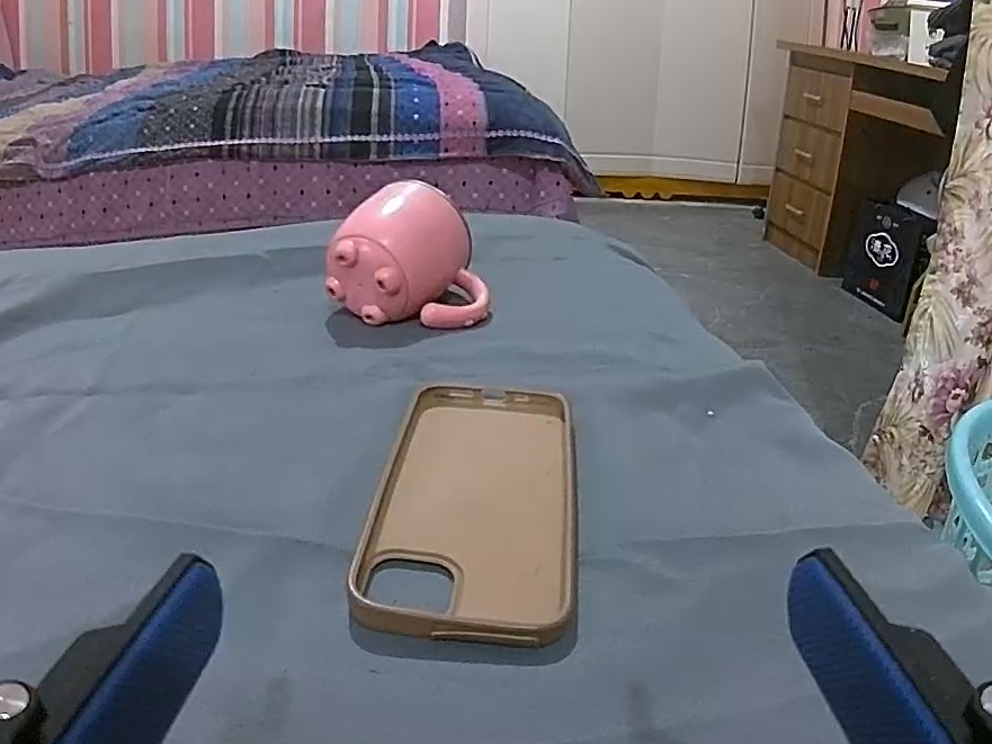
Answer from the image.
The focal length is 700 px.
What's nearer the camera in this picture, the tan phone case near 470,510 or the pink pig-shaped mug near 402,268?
tan phone case
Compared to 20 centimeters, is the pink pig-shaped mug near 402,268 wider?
no
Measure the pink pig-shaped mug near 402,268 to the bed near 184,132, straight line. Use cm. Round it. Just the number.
102
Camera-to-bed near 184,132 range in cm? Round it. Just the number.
118
